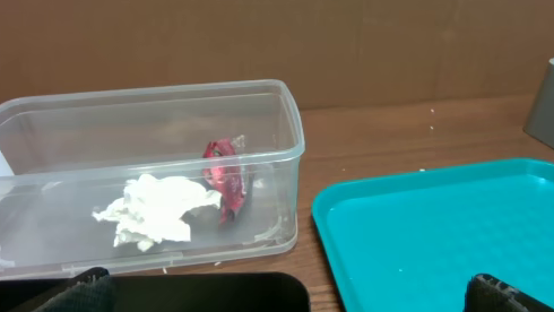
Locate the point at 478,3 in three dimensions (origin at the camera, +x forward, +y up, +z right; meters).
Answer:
(0.560, 0.239, 0.317)

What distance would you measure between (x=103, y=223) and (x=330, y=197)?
0.22 m

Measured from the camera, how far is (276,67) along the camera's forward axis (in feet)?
1.93

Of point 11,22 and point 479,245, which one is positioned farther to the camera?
point 11,22

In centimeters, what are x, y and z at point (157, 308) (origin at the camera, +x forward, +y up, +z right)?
(27.4, -11.3, -8.8)

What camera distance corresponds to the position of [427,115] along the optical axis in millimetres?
583

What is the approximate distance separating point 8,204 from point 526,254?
0.43 metres

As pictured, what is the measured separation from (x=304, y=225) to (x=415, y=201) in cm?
12.3

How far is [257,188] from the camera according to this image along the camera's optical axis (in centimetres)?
29.9

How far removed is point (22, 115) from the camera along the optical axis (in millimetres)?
421

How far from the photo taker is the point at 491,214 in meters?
0.36

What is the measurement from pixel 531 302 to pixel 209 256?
286 mm

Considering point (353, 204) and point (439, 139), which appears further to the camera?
point (439, 139)

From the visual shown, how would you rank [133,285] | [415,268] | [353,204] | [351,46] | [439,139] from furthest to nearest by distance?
[351,46], [439,139], [353,204], [415,268], [133,285]

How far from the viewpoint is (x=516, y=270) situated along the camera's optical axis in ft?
0.98

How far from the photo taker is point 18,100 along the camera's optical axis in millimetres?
418

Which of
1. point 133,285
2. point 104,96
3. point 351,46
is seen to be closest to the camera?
point 133,285

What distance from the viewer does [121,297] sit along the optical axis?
271mm

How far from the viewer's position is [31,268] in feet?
1.07

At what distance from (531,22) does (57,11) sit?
729 mm

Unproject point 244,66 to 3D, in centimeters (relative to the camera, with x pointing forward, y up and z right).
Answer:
(58.2, 14.1, -5.0)

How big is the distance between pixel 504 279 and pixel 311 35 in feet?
1.38
